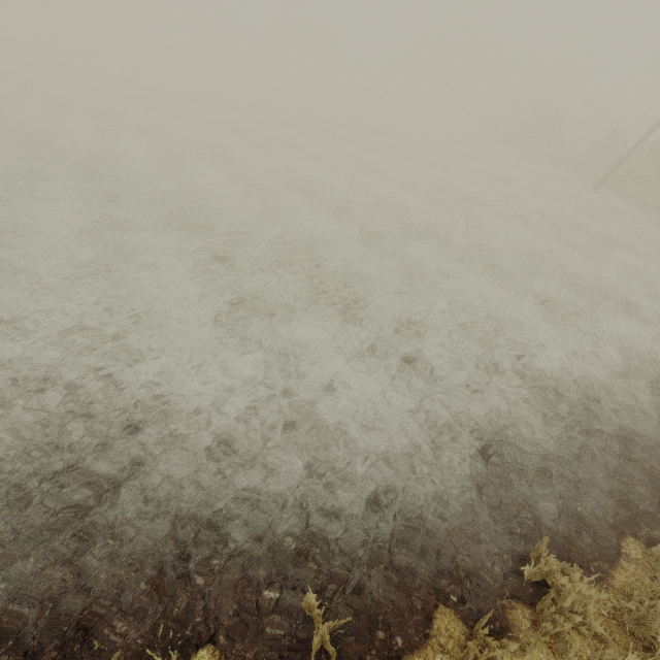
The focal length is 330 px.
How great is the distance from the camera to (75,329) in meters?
5.71

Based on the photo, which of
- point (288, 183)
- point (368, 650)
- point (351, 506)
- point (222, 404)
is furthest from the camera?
point (288, 183)

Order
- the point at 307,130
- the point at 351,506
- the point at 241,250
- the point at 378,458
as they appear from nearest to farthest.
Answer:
the point at 351,506
the point at 378,458
the point at 241,250
the point at 307,130

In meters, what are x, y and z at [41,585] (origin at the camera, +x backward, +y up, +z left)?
(-3.00, -2.32, 2.62)

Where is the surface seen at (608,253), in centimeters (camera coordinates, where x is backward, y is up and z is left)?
(-1128, 263, -954)

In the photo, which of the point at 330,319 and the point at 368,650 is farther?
the point at 330,319

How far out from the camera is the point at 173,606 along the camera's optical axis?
2973mm

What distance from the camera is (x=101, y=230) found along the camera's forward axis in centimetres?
861

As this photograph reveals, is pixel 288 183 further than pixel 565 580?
Yes

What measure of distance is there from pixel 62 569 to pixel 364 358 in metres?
4.58

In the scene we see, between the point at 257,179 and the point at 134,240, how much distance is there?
265 inches

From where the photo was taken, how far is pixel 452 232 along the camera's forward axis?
37.1ft

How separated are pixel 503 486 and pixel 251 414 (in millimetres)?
3514

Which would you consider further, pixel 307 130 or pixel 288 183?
pixel 307 130

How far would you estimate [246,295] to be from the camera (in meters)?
7.11

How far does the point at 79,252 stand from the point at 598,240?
16.4 m

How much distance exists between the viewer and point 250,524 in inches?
141

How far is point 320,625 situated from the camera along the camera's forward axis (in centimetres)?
265

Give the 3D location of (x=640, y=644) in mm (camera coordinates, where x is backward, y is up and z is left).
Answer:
(-3012, -2866, -2838)

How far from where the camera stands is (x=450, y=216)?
41.5 feet
